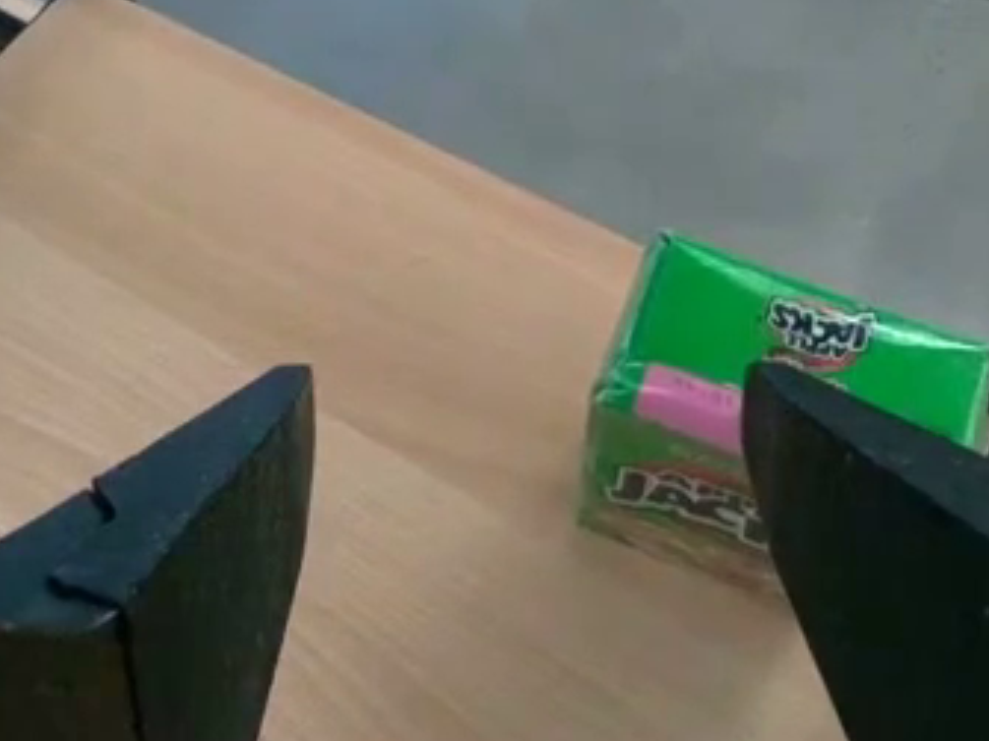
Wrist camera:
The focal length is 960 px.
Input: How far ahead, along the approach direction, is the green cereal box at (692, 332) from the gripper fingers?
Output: 3.0 in
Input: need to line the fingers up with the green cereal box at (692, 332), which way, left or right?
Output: right
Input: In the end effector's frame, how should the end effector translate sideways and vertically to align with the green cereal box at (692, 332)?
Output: 1.5 in right and 1.1 in down
